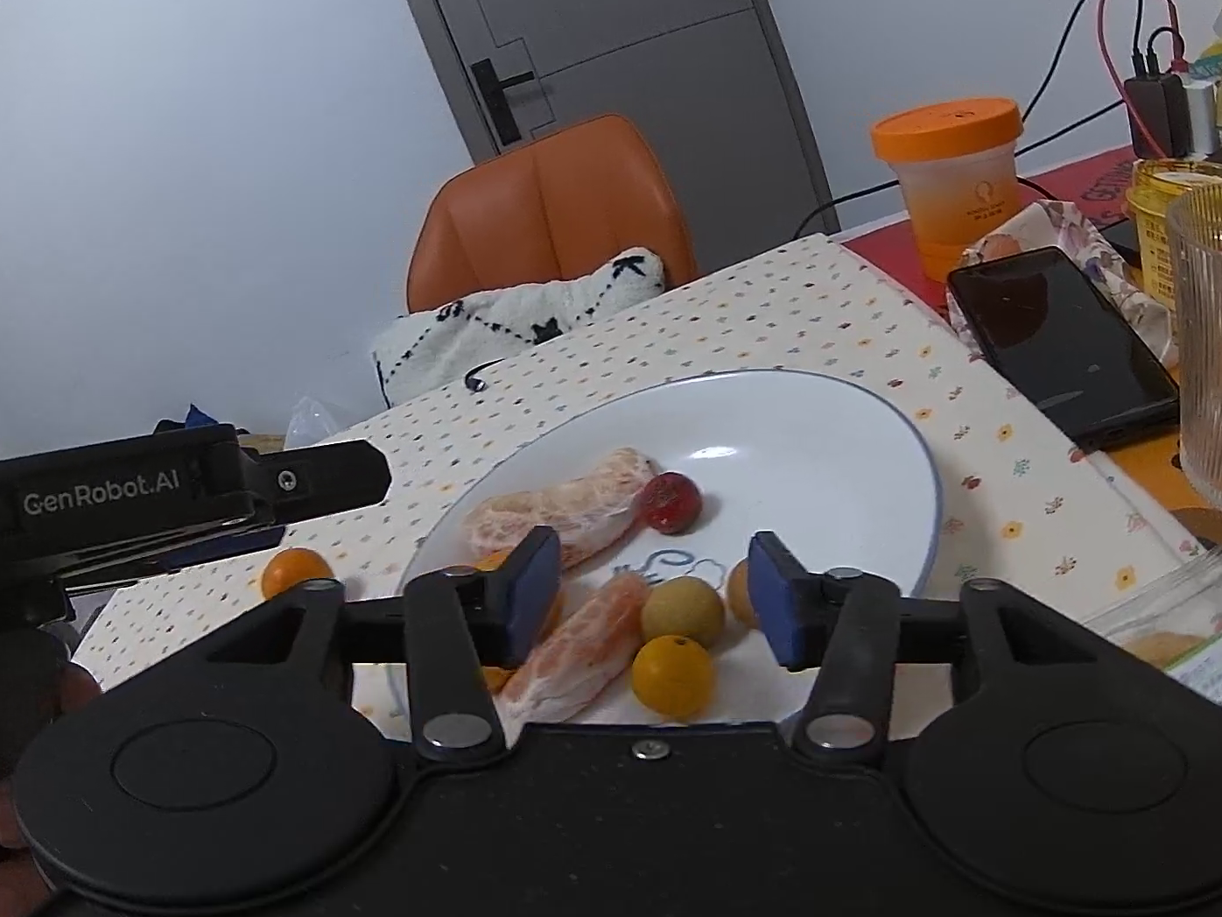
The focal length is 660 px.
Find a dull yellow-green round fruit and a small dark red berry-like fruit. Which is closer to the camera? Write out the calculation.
Dull yellow-green round fruit: pixel (681, 610), depth ≈ 20.2 cm
Small dark red berry-like fruit: pixel (670, 501), depth ≈ 26.5 cm
Depths: 20.2 < 26.5
Closer: dull yellow-green round fruit
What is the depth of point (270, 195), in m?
1.56
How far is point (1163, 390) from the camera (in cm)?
21.1
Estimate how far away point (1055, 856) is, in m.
0.03
